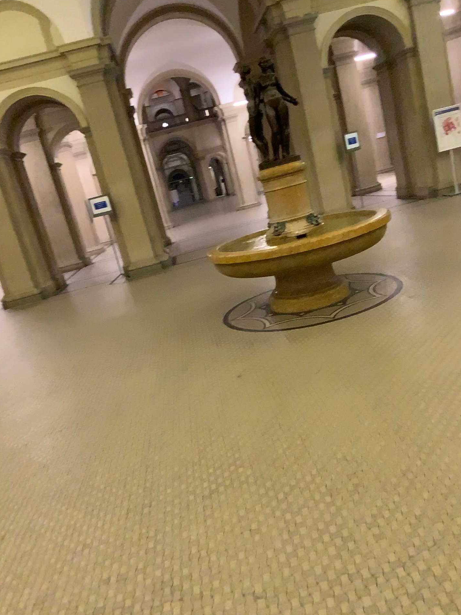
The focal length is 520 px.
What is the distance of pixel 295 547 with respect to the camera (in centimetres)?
211

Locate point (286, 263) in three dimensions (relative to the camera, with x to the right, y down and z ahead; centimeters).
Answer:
(51, -40, 470)

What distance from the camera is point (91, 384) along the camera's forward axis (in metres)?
4.68

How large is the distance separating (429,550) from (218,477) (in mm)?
1144

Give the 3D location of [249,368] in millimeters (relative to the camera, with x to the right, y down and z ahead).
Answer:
(158, 492, 4207)

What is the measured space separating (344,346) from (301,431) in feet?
4.31

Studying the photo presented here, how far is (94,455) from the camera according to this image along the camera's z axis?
11.1 ft

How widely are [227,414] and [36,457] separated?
1361 millimetres

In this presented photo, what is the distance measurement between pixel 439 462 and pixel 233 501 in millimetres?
988

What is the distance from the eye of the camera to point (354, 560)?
1.98 metres

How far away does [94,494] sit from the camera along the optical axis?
2898 mm

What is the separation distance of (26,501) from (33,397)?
1.86 metres

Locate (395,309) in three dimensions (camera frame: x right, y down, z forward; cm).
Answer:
(150, 2, 467)

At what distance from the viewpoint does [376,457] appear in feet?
8.46

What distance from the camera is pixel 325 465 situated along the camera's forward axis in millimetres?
2627

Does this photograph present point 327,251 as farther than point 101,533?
Yes

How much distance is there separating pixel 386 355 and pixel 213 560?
7.02 ft

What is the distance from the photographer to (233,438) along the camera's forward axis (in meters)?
3.14

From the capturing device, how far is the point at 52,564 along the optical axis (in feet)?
7.89
